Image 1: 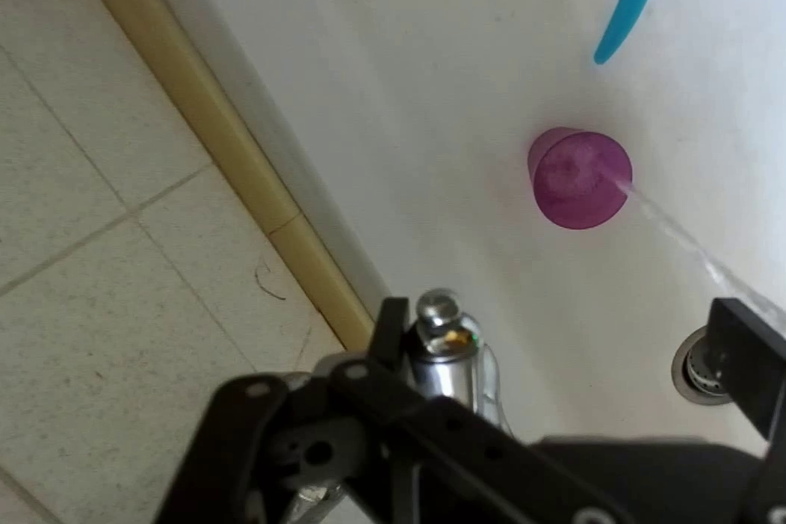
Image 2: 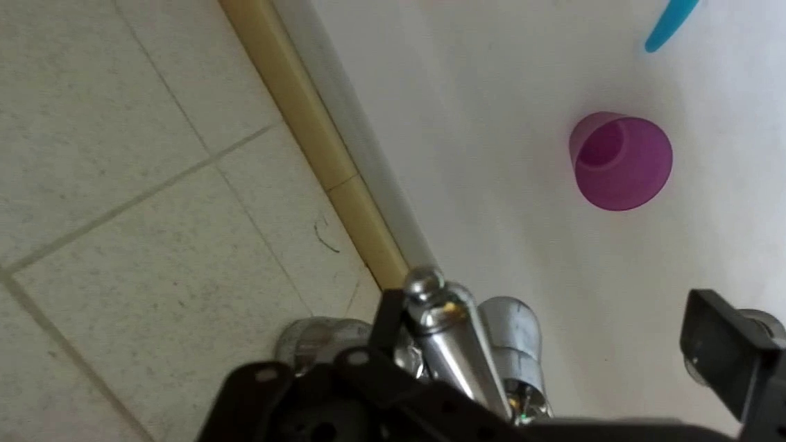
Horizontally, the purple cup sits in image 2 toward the right.
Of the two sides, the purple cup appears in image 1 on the right.
